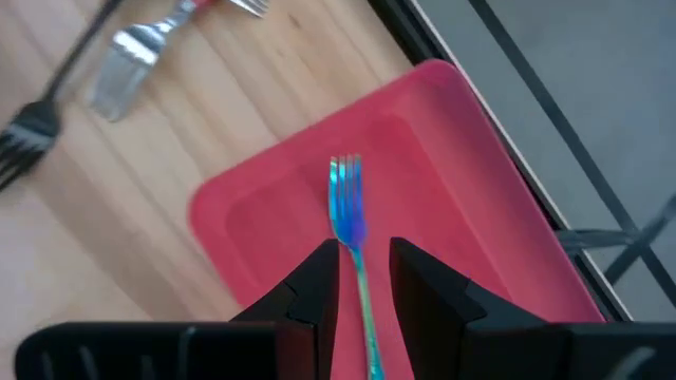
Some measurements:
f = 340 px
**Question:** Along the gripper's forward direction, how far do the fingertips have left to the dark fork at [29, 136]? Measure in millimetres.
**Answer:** Looks like 113 mm.

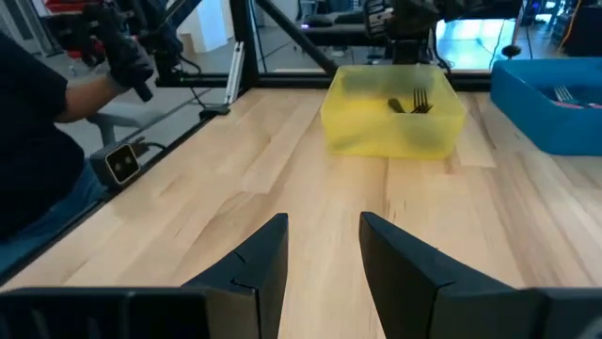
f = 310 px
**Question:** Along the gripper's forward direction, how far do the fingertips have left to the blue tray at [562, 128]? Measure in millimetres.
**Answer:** Looks like 272 mm.

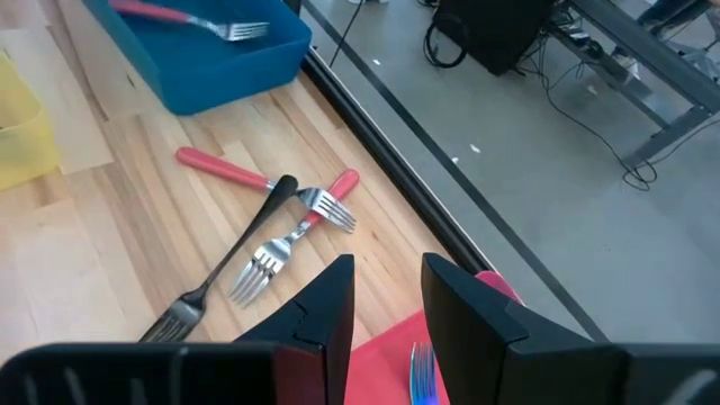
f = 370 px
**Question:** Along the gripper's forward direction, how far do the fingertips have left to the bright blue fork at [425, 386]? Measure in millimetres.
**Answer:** Looks like 145 mm.

